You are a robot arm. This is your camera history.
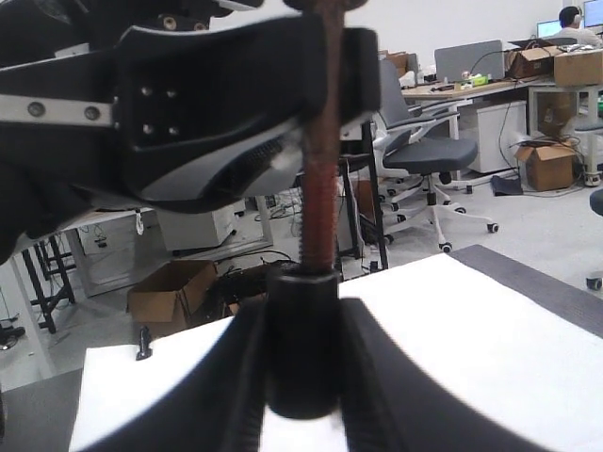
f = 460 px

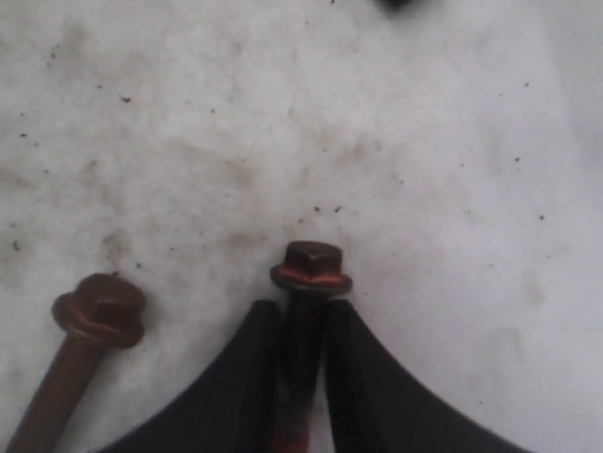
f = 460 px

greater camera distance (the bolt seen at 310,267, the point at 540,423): The point at 540,423.
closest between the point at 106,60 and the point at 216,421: The point at 216,421.
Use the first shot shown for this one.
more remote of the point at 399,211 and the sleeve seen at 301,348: The point at 399,211.
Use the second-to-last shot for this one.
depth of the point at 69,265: 3.05 metres.
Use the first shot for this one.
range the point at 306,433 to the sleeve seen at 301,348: 0.41 metres.
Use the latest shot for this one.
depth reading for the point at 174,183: 0.11 metres.
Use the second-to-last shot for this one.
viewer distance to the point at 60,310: 2.59 metres.
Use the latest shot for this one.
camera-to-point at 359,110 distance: 0.12 metres.
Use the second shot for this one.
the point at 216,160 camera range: 0.12 metres.
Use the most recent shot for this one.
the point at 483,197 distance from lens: 0.13 metres.
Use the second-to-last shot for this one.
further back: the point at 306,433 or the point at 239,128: The point at 306,433.
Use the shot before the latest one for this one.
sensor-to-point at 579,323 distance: 0.57 metres.
